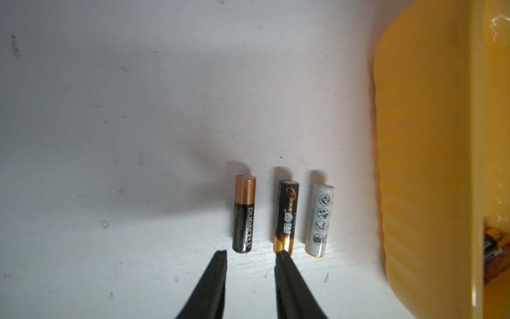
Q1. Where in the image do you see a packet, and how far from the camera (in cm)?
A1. The camera can't see the packet from here.

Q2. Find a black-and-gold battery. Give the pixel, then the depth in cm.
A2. column 286, row 215, 12.3 cm

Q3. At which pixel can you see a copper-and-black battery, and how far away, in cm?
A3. column 243, row 218, 11.9 cm

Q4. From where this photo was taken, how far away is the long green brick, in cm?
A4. The camera can't see the long green brick from here.

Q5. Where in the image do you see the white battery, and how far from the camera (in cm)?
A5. column 320, row 219, 12.7 cm

